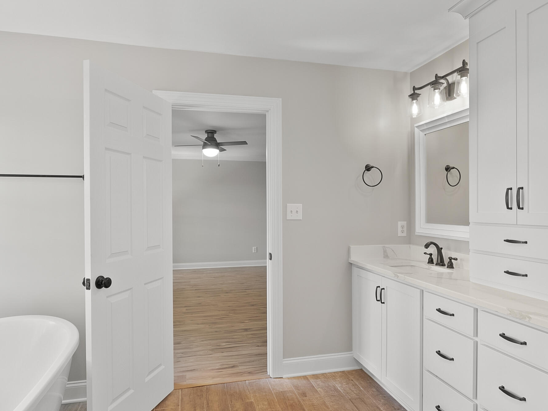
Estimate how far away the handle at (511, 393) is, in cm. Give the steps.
Opposite edges: (498, 387), (525, 401)
True span ≈ 12.2 cm
Span in pixels = √((525 − 498)² + (401 − 387)²) = 30 px
Focal length ≈ 360 px
Depth = focal length × true span ÷ span in pixels = 360 × 12.2 ÷ 30 = 146.4 cm
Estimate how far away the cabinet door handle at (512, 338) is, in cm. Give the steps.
Opposite edges: (499, 334), (526, 345)
True span ≈ 12.0 cm
Span in pixels = √((526 − 499)² + (345 − 334)²) = 29 px
Depth = focal length × true span ÷ span in pixels = 360 × 12.0 ÷ 29 = 149.0 cm
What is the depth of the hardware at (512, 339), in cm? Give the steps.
Opposite edges: (498, 334), (526, 345)
True span ≈ 11.9 cm
Span in pixels = √((526 − 498)² + (345 − 334)²) = 30 px
Depth = focal length × true span ÷ span in pixels = 360 × 11.9 ÷ 30 = 142.8 cm
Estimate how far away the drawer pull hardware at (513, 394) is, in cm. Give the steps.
Opposite edges: (498, 387), (525, 401)
True span ≈ 12.2 cm
Span in pixels = √((525 − 498)² + (401 − 387)²) = 30 px
Depth = focal length × true span ÷ span in pixels = 360 × 12.2 ÷ 30 = 146.4 cm
